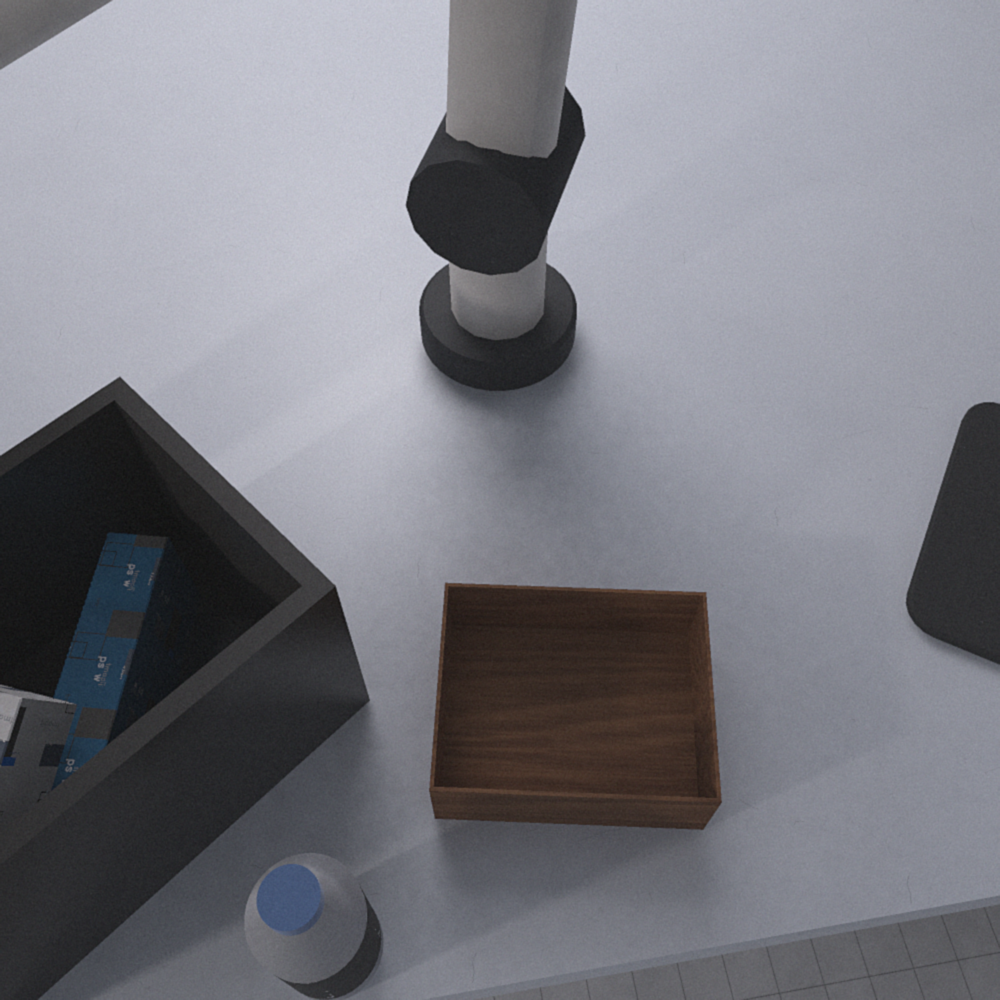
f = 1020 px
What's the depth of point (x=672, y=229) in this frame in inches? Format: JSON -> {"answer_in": 36.2}
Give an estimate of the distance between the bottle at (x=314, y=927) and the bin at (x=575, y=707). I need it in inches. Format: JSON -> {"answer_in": 9.7}
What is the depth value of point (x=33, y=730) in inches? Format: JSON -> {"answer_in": 21.1}
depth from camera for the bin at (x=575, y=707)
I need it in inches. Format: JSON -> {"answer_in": 26.8}
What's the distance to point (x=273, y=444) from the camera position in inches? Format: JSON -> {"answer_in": 31.3}
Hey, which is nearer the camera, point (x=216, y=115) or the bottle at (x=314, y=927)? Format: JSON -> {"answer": "bottle at (x=314, y=927)"}
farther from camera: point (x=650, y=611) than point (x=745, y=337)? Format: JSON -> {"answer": false}
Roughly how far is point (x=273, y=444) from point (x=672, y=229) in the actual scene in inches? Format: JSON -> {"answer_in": 16.0}
